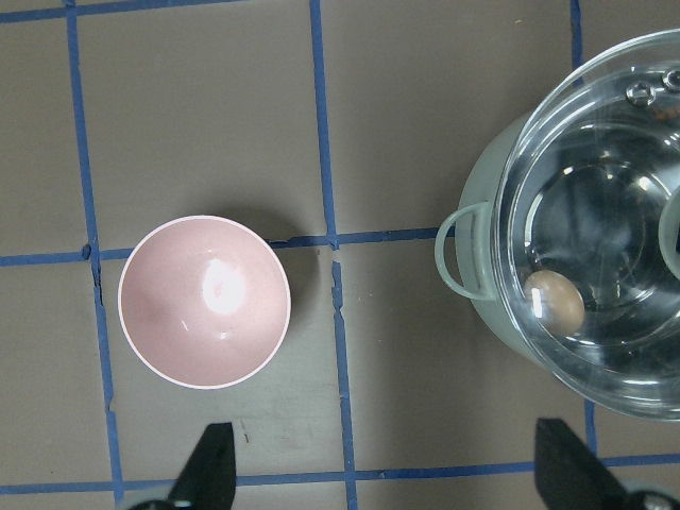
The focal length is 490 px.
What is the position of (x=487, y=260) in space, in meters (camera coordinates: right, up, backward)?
(0.104, -0.003, -0.355)

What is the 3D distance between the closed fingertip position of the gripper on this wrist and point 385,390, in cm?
33.6

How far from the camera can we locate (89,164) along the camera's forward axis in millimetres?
486

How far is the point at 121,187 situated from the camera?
486mm

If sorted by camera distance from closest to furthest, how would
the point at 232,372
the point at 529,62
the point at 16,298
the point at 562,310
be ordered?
the point at 562,310 → the point at 232,372 → the point at 529,62 → the point at 16,298

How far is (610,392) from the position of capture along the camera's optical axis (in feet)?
1.173

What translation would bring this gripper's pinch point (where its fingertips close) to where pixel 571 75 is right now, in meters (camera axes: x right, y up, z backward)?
(0.137, 0.176, -0.162)

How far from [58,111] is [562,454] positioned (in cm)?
52.7

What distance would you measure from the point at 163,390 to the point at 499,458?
342 mm

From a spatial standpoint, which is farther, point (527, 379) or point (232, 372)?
point (527, 379)

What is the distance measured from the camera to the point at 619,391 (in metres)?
0.361

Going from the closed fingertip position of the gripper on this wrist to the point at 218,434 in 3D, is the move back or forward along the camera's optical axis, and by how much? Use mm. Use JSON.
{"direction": "back", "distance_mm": 24}

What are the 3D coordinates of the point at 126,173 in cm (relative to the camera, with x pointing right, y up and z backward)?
(-21.2, 8.2, -48.5)

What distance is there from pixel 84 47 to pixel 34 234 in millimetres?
191

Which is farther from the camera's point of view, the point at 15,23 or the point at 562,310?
the point at 15,23

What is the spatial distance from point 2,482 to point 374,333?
0.416 m

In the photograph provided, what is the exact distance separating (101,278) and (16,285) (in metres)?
0.088

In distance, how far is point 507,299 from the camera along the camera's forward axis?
347 mm

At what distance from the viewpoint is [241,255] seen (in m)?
0.468

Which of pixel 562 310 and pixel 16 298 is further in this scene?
pixel 16 298

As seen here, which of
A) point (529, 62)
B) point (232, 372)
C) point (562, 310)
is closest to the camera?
point (562, 310)

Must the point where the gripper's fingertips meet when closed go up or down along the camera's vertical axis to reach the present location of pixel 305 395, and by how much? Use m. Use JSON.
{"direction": "down", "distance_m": 0.081}

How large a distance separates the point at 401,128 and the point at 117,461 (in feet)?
1.440

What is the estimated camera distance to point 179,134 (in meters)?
0.481

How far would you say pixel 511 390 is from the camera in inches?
18.95

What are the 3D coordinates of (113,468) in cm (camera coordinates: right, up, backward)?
(-23.4, -21.5, -50.2)

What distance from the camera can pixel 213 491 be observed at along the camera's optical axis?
0.405 ft
